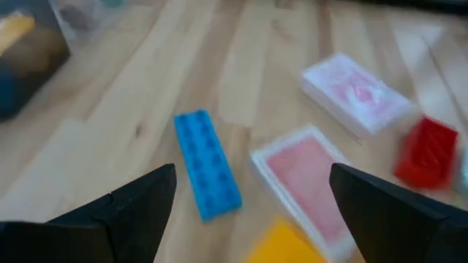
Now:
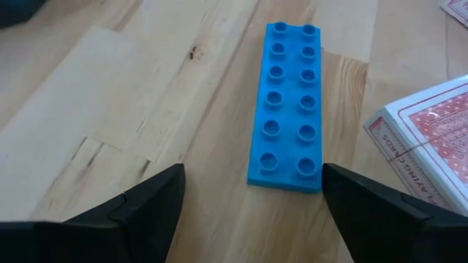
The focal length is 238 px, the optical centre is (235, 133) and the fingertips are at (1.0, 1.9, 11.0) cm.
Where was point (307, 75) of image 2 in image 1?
[209, 142]
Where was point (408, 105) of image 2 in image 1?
[262, 152]
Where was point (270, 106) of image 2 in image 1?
[196, 166]
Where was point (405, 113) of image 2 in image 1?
[261, 157]
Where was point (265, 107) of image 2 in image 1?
[193, 167]
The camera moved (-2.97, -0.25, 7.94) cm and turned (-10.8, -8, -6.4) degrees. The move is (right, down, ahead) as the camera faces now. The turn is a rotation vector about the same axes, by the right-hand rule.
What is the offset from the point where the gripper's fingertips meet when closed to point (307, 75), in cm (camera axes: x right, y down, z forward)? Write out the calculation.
Same point in image 1: (209, 142)
Lens distortion: small
Corrected for the turn = (209, 142) rotated by (10.8, 8, 6.4) degrees = (244, 96)
Disparity in x = 244 - 307 = -63 px
Pixels from centre = 244 - 235 = 9 px
Depth = (focal length * move right - pixels from centre * move ahead) / disparity = (238 * (-2.97) - 9 * 7.94) / (-63) = (-706.86 - 71.46) / (-63) = -778.32 / (-63) = 12.4 cm
Right of the camera = (x - centre x) * depth / focal length = (307 - 235) * 12.4 / 238 = 3.8 cm
Down from the camera = (y - centre y) * depth / focal length = (75 - 133) * 12.4 / 238 = -3.0 cm
Offset = (right, down, depth) - fingertips = (3.8, -3.0, 12.4) - (1.0, 1.9, 11.0) = (2.8, -4.9, 1.4) cm
Between the fingers? no
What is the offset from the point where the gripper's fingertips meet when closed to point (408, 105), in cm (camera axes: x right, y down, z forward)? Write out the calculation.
Same point in image 1: (262, 152)
Lens distortion: small
Corrected for the turn = (262, 152) rotated by (10.8, 8, 6.4) degrees = (297, 112)
Disparity in x = 297 - 408 = -111 px
Pixels from centre = 297 - 235 = 62 px
Depth = (focal length * move right - pixels from centre * move ahead) / disparity = (238 * (-2.97) - 62 * 7.94) / (-111) = (-706.86 - 492.28) / (-111) = -1199.14 / (-111) = 10.8 cm
Right of the camera ~ 8.0 cm
Down from the camera ~ -1.3 cm
Offset = (right, down, depth) - fingertips = (8.0, -1.3, 10.8) - (1.0, 1.9, 11.0) = (7.0, -3.2, -0.2) cm
Between the fingers? no
